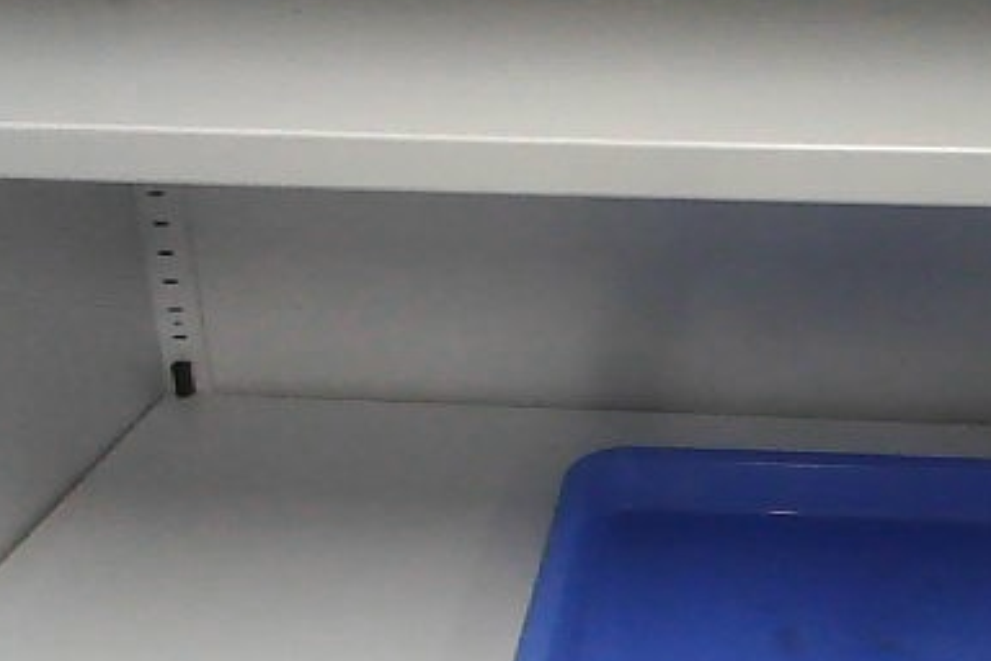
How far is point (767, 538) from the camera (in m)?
0.711
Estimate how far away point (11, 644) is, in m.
0.625
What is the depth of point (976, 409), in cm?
84.4
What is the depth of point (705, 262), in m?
0.826
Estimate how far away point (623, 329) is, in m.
0.852
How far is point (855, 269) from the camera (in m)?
0.816
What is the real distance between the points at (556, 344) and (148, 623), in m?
0.324
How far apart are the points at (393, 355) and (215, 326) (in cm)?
12.2
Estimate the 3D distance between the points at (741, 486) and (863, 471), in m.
0.070
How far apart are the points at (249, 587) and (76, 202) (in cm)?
24.9
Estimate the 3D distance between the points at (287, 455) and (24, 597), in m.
0.176
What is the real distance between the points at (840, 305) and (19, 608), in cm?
50.8
